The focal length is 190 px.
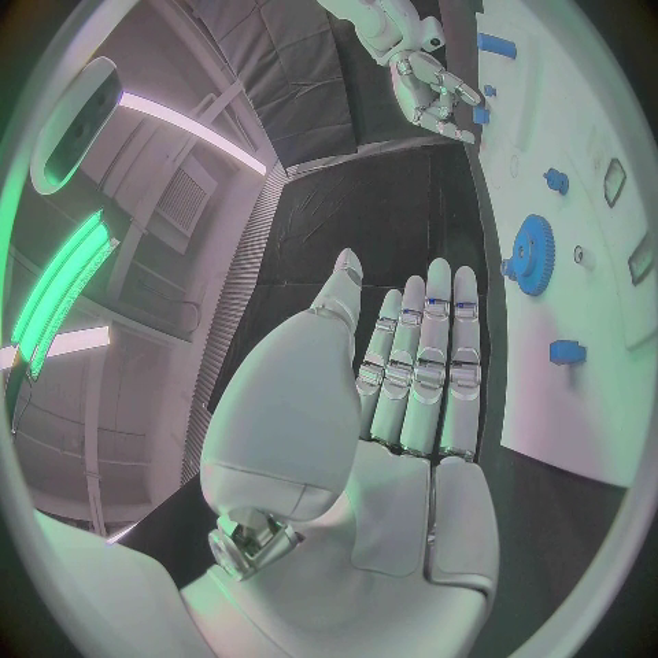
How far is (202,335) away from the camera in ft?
4.50

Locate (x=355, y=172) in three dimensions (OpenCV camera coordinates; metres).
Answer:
(0.152, -0.797, 1.010)

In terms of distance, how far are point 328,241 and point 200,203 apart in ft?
4.99

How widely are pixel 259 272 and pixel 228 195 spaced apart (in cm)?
114.6

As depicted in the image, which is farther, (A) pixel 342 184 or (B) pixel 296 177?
(B) pixel 296 177

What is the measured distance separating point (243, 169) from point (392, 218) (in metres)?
2.00

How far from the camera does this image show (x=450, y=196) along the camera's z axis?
0.63 meters

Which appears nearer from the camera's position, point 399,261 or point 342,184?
point 399,261

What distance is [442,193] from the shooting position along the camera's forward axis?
0.66 meters

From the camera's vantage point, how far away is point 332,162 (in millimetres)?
1173

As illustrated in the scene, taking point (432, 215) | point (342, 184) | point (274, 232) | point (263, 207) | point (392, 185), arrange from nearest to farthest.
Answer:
point (432, 215) → point (392, 185) → point (342, 184) → point (274, 232) → point (263, 207)

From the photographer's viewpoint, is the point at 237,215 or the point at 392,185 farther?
the point at 237,215

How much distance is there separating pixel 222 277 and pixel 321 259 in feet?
3.76

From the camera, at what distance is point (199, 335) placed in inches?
54.22

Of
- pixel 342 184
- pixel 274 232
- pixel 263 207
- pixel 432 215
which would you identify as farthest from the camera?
pixel 263 207

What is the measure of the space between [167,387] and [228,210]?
4.914 feet

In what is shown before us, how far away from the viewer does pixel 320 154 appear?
1146mm

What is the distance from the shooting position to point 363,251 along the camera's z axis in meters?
0.82

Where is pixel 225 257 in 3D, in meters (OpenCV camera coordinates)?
(-1.029, -0.573, 1.598)

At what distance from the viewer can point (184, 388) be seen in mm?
1264

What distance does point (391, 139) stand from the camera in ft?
3.36

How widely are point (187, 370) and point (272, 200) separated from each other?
4.610ft

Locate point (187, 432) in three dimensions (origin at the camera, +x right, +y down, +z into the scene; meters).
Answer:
(-1.195, 0.677, 1.191)
